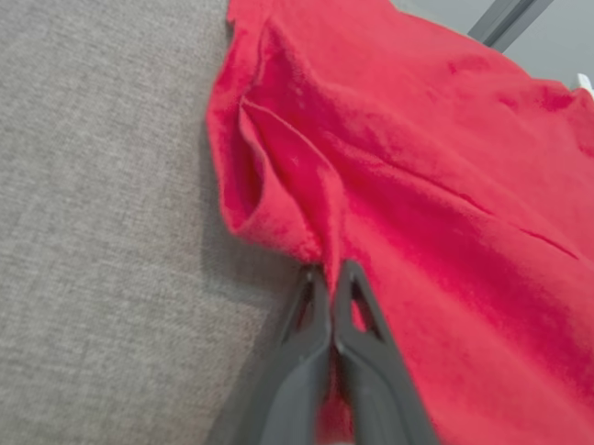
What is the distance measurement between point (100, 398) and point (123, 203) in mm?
44

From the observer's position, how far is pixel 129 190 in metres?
0.114

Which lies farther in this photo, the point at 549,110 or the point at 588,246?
the point at 549,110

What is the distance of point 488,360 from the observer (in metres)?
0.121

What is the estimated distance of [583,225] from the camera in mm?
187

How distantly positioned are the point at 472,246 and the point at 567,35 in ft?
1.896

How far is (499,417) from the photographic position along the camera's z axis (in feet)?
0.386

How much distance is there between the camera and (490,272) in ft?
0.422

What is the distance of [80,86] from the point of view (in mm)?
125

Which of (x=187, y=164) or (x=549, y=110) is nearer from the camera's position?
(x=187, y=164)

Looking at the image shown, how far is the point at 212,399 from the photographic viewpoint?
9.7cm

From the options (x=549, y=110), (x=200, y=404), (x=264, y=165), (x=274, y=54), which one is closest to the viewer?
(x=200, y=404)

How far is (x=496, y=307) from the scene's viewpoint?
130mm

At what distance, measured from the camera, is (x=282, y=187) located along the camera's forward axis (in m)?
0.114

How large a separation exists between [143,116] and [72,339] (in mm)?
62

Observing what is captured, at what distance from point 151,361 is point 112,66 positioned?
0.085 metres

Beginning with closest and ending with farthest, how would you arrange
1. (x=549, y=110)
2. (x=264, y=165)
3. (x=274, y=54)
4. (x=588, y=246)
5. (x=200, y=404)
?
(x=200, y=404) < (x=264, y=165) < (x=274, y=54) < (x=588, y=246) < (x=549, y=110)

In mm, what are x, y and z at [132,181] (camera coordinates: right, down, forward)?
(-40, -10, 116)

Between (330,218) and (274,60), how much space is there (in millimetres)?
55

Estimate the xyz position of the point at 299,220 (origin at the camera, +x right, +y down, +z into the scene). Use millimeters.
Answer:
(1, 0, 111)

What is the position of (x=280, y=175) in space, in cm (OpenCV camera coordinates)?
(-0.4, -1.3, 12.4)

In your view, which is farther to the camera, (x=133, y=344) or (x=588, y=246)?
(x=588, y=246)
